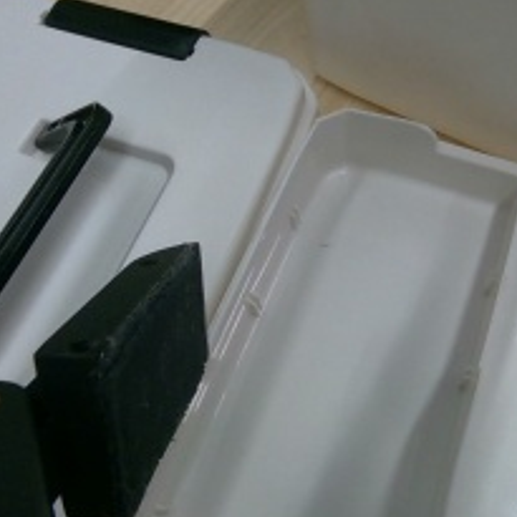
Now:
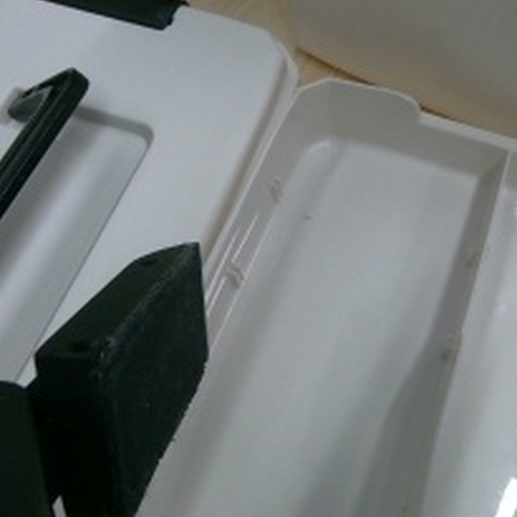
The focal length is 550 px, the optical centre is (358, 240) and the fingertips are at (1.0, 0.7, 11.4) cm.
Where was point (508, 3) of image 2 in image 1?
out of view
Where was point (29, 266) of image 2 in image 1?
[54, 294]
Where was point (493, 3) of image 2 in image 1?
[512, 37]
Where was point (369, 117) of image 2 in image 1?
[387, 146]
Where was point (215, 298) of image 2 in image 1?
[234, 327]
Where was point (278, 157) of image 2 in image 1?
[297, 186]
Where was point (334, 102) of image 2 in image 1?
[352, 132]
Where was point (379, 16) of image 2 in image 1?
[398, 47]
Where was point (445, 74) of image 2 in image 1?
[463, 104]
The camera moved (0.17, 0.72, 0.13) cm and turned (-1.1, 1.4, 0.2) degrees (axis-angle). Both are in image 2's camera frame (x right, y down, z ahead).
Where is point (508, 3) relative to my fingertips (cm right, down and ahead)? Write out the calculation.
Match in image 1: out of view, so can't triangulate
Depth: about 18.0 cm
Right of the camera = (x - centre x) * depth / focal length = (508 - 358) * 18.0 / 550 = 4.9 cm
Down from the camera = (y - centre y) * depth / focal length = (3 - 240) * 18.0 / 550 = -7.8 cm
From the fingertips = (right, down, depth) - fingertips = (4.9, -7.8, 18.0) - (1.0, 0.7, 11.4) = (3.9, -8.5, 6.6) cm
Would closing now pinch that exact spot? no
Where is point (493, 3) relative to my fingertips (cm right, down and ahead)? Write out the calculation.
Match in image 1: (512, 37)
Lens distortion: small
Without the rotation = (512, 37) rotated by (1.1, -1.4, -0.2) degrees = (498, 26)
Shift in y = 26 - 3 = 23 px
Pixels from centre = 26 - 240 = -214 px
Depth = (focal length * move down - pixels from centre * move ahead) / shift = (550 * 0.72 - (-214) * 0.13) / 23 = (396 - (-27.82)) / 23 = 423.82 / 23 = 18.4 cm
Right of the camera = (x - centre x) * depth / focal length = (493 - 358) * 18.4 / 550 = 4.5 cm
Down from the camera = (y - centre y) * depth / focal length = (3 - 240) * 18.4 / 550 = -7.9 cm
From the fingertips = (right, down, depth) - fingertips = (4.5, -7.9, 18.4) - (1.0, 0.7, 11.4) = (3.5, -8.6, 7.0) cm
Would closing now pinch that exact spot? no
